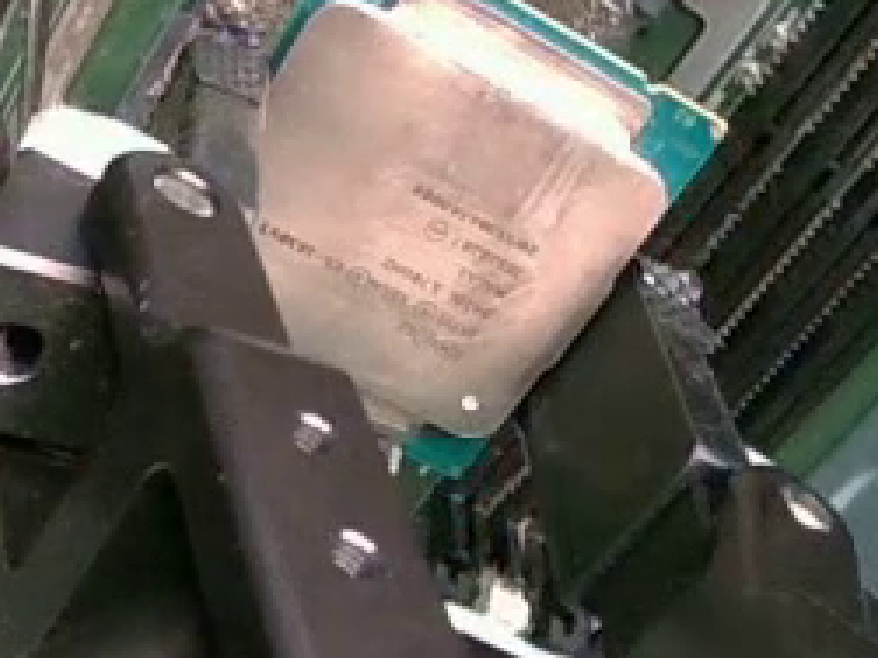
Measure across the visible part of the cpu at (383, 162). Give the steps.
Physical size ≈ 4.2 cm
Opposite edges: (265, 86), (599, 302)
Apparent size = sqrt((599 - 265)^2 + (302 - 86)^2) = 398 px
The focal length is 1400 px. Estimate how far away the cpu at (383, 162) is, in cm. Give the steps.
Depth = focal length * physical size / apparent size = 1400 * 4.2 / 398 = 14.8 cm
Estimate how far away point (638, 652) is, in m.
0.12
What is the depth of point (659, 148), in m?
0.15
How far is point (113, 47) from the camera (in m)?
0.18
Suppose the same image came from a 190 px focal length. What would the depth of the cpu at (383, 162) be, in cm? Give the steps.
Depth = focal length * physical size / apparent size = 190 * 4.2 / 398 = 2.0 cm
